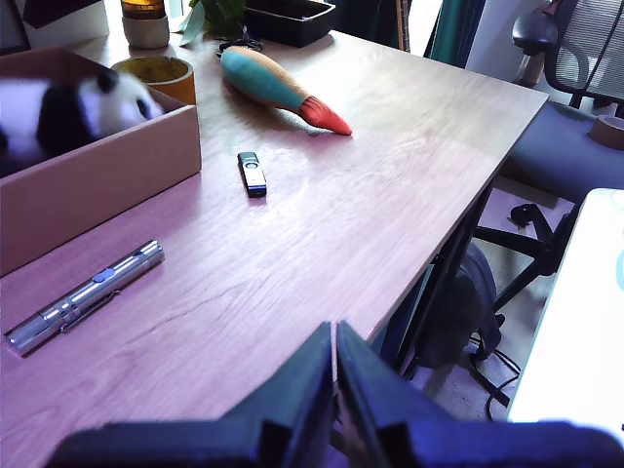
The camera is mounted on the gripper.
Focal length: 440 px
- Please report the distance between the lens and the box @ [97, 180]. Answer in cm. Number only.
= 33.7
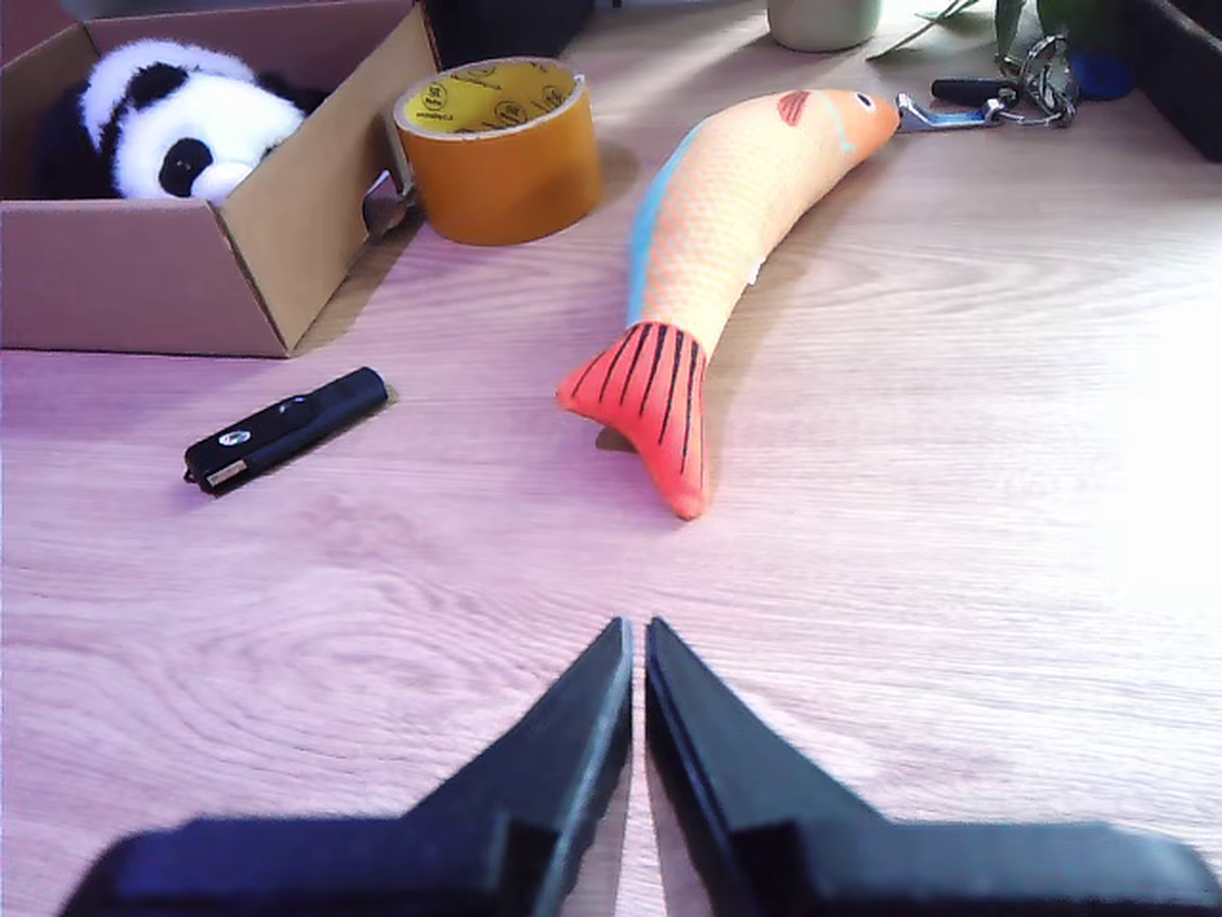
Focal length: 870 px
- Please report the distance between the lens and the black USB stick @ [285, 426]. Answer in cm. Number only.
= 30.2
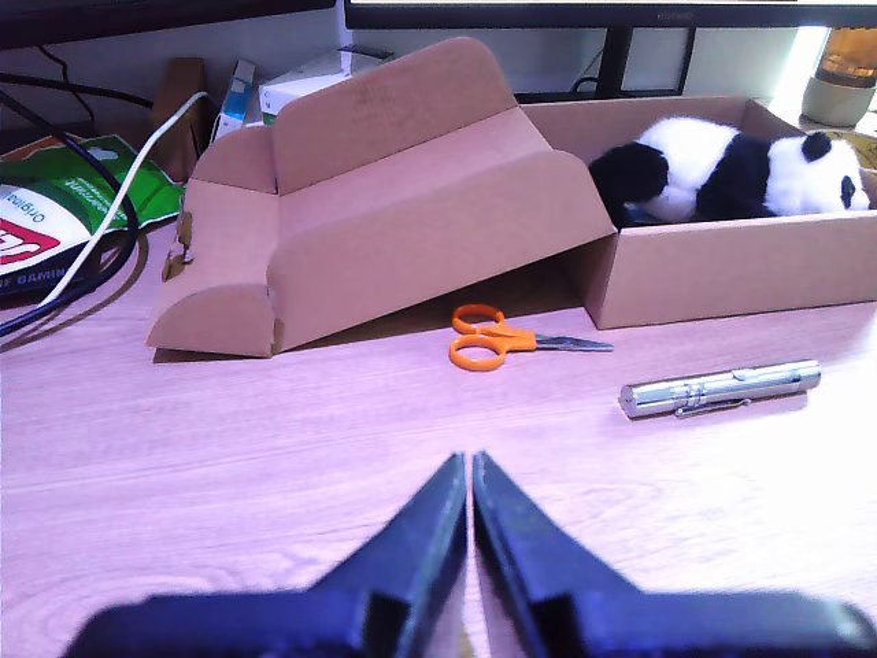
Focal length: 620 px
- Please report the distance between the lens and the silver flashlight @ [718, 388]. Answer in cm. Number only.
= 32.2
